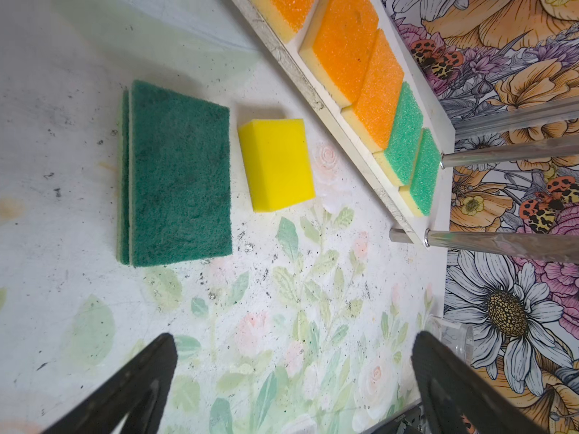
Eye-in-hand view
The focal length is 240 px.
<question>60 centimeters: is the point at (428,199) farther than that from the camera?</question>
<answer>no</answer>
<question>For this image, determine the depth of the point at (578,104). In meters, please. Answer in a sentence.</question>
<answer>The point at (578,104) appears at a camera distance of 0.596 meters.</answer>
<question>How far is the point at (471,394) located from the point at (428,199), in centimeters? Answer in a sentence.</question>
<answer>Taking depth into account, the point at (471,394) and the point at (428,199) are 35.5 centimeters apart.</answer>
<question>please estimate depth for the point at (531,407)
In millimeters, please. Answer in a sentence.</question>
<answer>Relative to the camera, the point at (531,407) sits at a depth of 576 millimeters.</answer>
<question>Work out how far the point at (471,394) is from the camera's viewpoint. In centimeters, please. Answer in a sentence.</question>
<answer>The range from the camera to the point at (471,394) is 6.6 centimeters.</answer>
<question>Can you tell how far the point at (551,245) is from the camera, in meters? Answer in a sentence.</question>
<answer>From the viewpoint of this photo, the point at (551,245) is 0.307 meters away.</answer>
